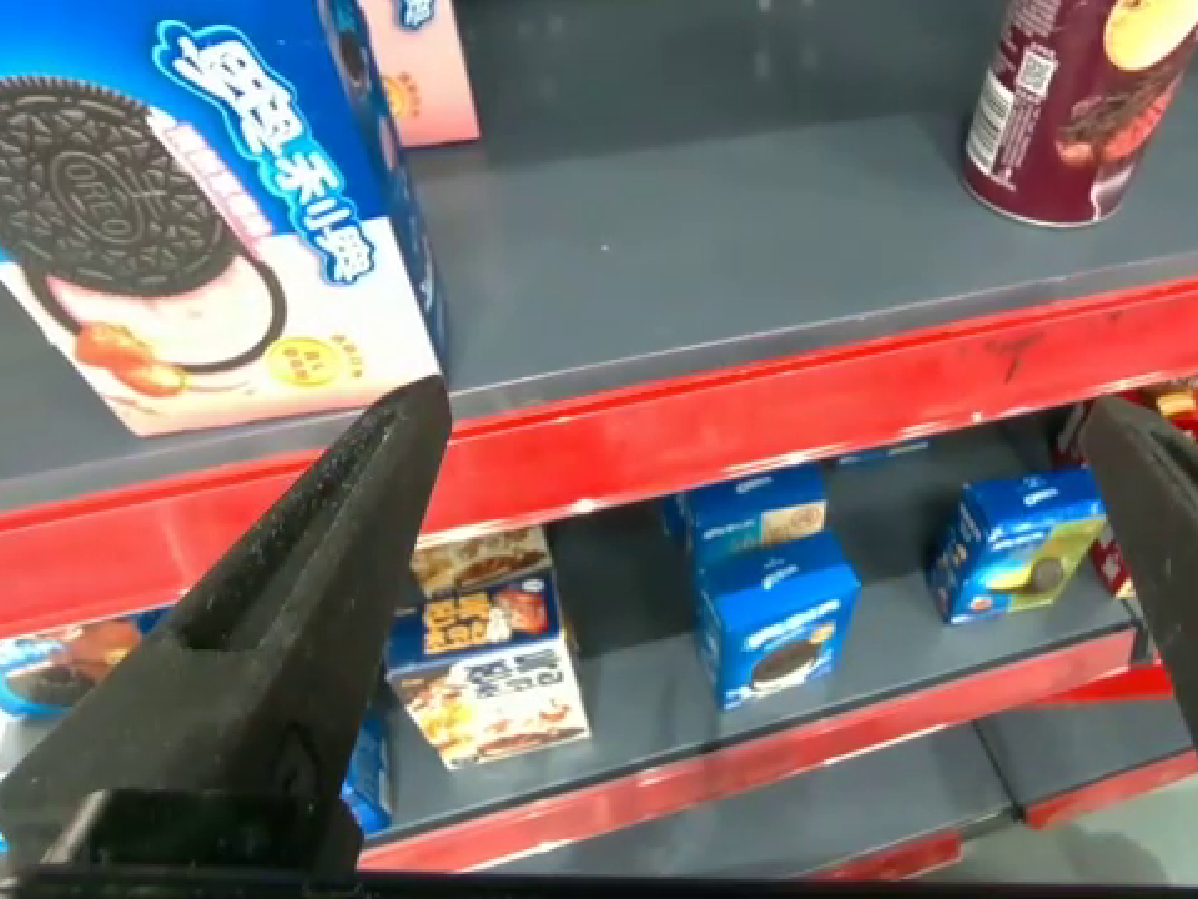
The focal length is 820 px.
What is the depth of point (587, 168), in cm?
33.0
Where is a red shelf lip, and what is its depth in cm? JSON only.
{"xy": [904, 375], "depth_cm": 29.8}
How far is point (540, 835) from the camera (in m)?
0.604
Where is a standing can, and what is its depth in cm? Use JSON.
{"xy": [1076, 101], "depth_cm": 28.3}
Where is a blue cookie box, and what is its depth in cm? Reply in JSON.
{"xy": [153, 213], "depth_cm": 19.7}
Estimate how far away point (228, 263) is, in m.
0.212
